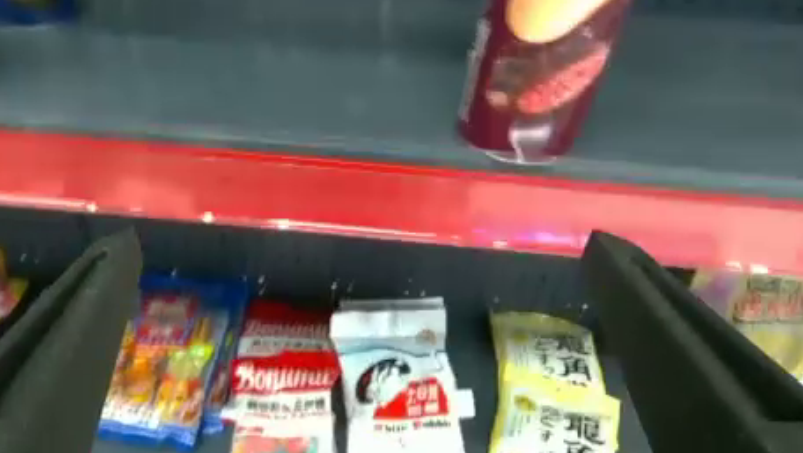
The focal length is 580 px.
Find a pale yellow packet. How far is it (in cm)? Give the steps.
Location: (541, 346)
Opposite edges: (493, 343), (595, 355)
Span in pixels = √((595 - 493)² + (355 - 343)²) = 103 px
Physical span ≈ 12.6 cm
Depth = focal length · physical span / span in pixels = 580 · 12.6 / 103 = 71.0 cm
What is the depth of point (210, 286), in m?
0.760
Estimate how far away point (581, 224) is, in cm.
30.8
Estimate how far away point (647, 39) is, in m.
0.471
